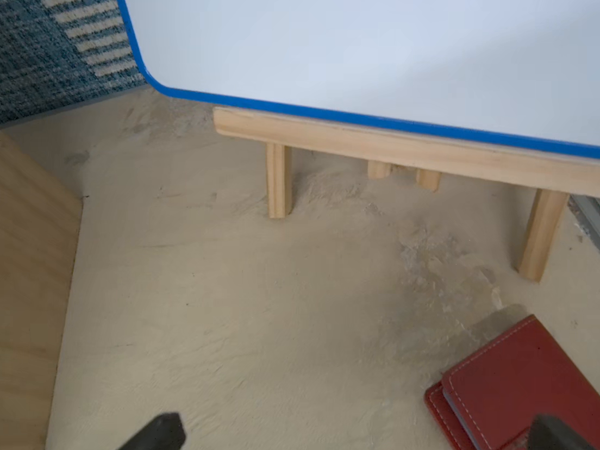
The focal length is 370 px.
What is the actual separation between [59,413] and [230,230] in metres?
0.147

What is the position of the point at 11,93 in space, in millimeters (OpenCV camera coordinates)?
(-297, -128, 437)

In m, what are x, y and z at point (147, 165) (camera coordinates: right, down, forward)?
(-0.130, -0.048, 0.347)

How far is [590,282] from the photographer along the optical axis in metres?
0.210

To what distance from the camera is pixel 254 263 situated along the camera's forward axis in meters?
0.272

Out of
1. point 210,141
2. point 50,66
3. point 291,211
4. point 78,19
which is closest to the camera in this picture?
point 291,211

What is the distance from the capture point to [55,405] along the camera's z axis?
25.2 cm

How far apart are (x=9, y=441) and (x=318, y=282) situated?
0.186 metres

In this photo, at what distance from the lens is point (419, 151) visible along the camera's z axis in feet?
0.605

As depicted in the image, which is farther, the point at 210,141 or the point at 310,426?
the point at 210,141

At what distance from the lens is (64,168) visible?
366 mm

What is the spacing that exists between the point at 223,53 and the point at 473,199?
0.191m

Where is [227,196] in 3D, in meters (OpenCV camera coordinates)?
(-0.056, -0.021, 0.309)

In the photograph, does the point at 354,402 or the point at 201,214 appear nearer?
the point at 354,402

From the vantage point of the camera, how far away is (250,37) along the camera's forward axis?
0.205 metres

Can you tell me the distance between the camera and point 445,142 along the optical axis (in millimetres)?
180

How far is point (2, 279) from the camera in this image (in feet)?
0.806

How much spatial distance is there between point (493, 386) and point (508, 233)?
0.344 feet

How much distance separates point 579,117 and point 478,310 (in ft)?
0.389

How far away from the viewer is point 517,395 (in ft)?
0.572

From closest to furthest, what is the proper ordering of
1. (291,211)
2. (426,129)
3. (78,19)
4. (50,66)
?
(426,129)
(291,211)
(78,19)
(50,66)

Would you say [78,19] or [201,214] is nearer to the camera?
[201,214]

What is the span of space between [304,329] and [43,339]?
166mm
